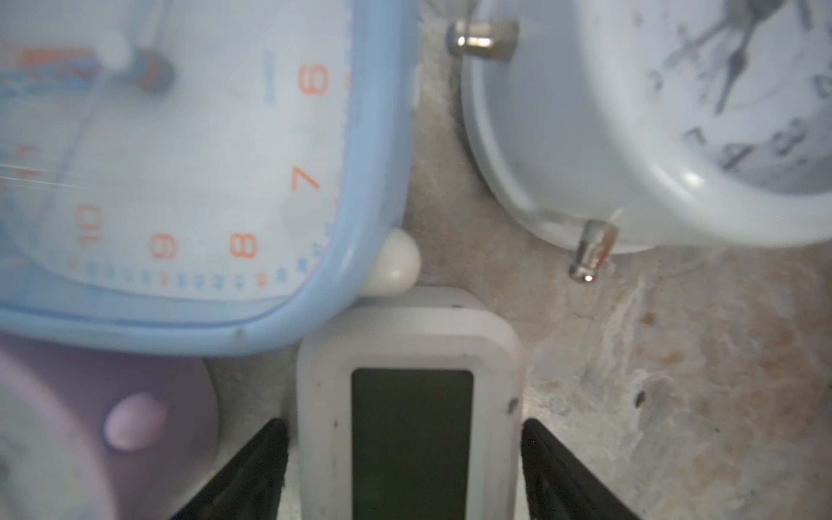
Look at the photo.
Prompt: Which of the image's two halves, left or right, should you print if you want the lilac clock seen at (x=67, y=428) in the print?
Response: left

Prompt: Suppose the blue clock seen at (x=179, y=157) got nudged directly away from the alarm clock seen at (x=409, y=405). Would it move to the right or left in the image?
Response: left

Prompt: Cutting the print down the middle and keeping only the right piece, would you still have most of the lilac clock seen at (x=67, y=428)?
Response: no

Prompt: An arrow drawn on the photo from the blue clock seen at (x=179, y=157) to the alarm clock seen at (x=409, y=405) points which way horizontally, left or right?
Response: right

